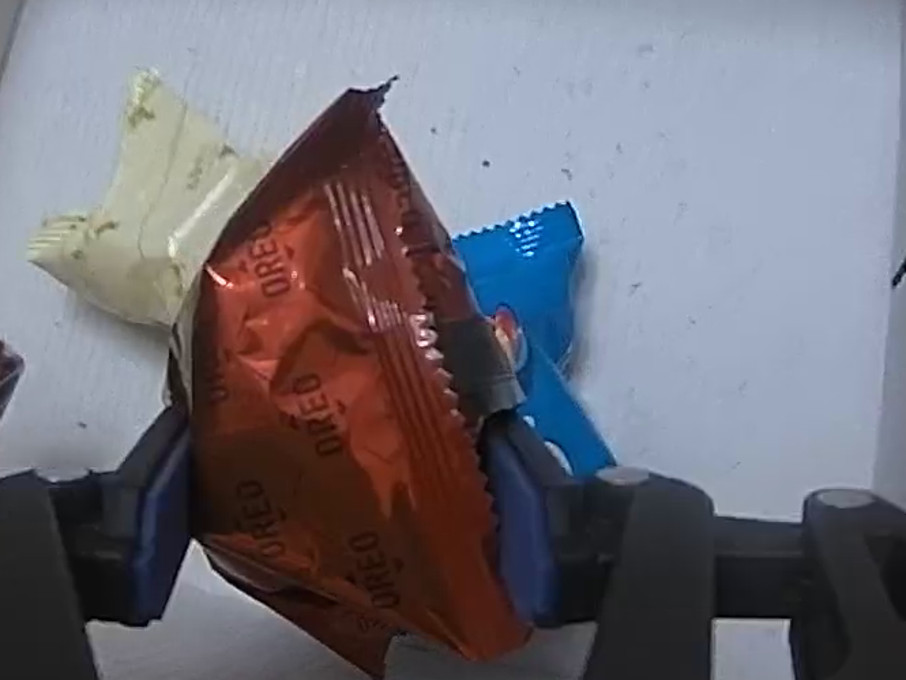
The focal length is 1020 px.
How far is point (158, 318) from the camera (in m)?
0.243
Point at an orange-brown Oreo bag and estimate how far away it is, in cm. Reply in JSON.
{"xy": [338, 353], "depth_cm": 12.6}
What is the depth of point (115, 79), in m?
0.305
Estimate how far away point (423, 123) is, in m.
0.267
